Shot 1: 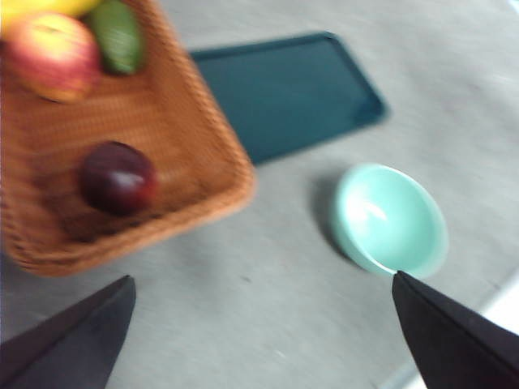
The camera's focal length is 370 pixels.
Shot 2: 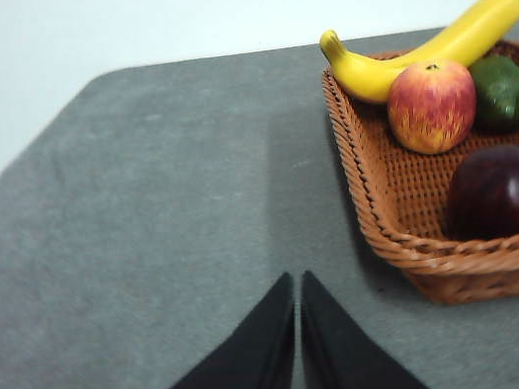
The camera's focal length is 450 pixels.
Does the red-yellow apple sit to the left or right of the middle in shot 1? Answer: left
